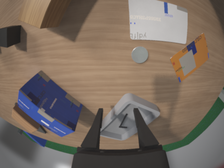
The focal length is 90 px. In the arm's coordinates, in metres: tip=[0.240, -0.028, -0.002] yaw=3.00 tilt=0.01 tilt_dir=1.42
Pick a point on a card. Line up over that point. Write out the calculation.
Card: pixel (157, 21)
Where the gripper would land: (117, 98)
Gap right in the image: about 0.046 m
Gap up in the image: about 0.121 m
Image right, in the arm's axes = (cos(yaw), sin(yaw)) = (cos(3.00), sin(3.00)) = (-0.990, 0.141)
Image up, in the arm's axes = (-sin(yaw), cos(yaw)) = (-0.141, -0.990)
Move = gap right * image right + gap up * image up = 0.046 * (-0.990, 0.141) + 0.121 * (-0.141, -0.990) = (-0.063, -0.113) m
Goal = tip + move = (0.240, -0.028) + (-0.063, -0.113) = (0.177, -0.141) m
Distance to move = sqrt((-0.063)^2 + (-0.113)^2) = 0.129 m
Already lined up (within 0.02 m)? 0.129 >= 0.02, so no
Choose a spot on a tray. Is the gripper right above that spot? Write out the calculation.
Tray: pixel (129, 120)
Where the gripper would land: (117, 98)
Gap right in the image: about 0.027 m
Gap up in the image: about -0.058 m
Image right, in the arm's axes = (cos(yaw), sin(yaw)) = (cos(3.00), sin(3.00)) = (-0.990, 0.141)
Image up, in the arm's axes = (-sin(yaw), cos(yaw)) = (-0.141, -0.990)
Move = gap right * image right + gap up * image up = 0.027 * (-0.990, 0.141) + (-0.058) * (-0.141, -0.990) = (-0.019, 0.061) m
Goal = tip + move = (0.240, -0.028) + (-0.019, 0.061) = (0.221, 0.033) m
Distance to move = sqrt((-0.019)^2 + 0.061^2) = 0.064 m
Lined up (within 0.02 m)? 0.064 >= 0.02, so no
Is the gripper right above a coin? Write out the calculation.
Coin: pixel (139, 54)
Where the gripper would land: (117, 98)
Gap right in the image: about 0.026 m
Gap up in the image: about 0.074 m
Image right, in the arm's axes = (cos(yaw), sin(yaw)) = (cos(3.00), sin(3.00)) = (-0.990, 0.141)
Image up, in the arm's axes = (-sin(yaw), cos(yaw)) = (-0.141, -0.990)
Move = gap right * image right + gap up * image up = 0.026 * (-0.990, 0.141) + 0.074 * (-0.141, -0.990) = (-0.036, -0.070) m
Goal = tip + move = (0.240, -0.028) + (-0.036, -0.070) = (0.204, -0.098) m
Distance to move = sqrt((-0.036)^2 + (-0.070)^2) = 0.079 m
Lined up (within 0.02 m)? 0.079 >= 0.02, so no
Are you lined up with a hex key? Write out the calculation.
Hex key: pixel (123, 121)
Where the gripper would land: (117, 98)
Gap right in the image: about 0.013 m
Gap up in the image: about -0.060 m
Image right, in the arm's axes = (cos(yaw), sin(yaw)) = (cos(3.00), sin(3.00)) = (-0.990, 0.141)
Image up, in the arm's axes = (-sin(yaw), cos(yaw)) = (-0.141, -0.990)
Move = gap right * image right + gap up * image up = 0.013 * (-0.990, 0.141) + (-0.060) * (-0.141, -0.990) = (-0.004, 0.061) m
Goal = tip + move = (0.240, -0.028) + (-0.004, 0.061) = (0.236, 0.033) m
Distance to move = sqrt((-0.004)^2 + 0.061^2) = 0.061 m
Lined up (within 0.02 m)? 0.061 >= 0.02, so no
